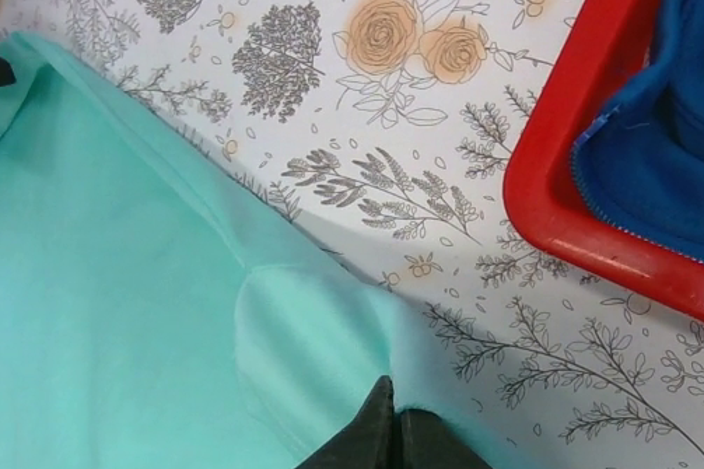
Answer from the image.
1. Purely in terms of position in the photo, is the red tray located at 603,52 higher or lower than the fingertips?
higher
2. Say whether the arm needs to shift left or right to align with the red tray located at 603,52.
right
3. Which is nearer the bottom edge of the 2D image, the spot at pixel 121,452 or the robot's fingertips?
the spot at pixel 121,452
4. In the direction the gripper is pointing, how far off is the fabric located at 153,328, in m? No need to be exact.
0.11 m
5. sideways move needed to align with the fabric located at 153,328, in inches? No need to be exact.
left: 6 in
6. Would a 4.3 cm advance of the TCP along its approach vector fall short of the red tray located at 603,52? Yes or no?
yes
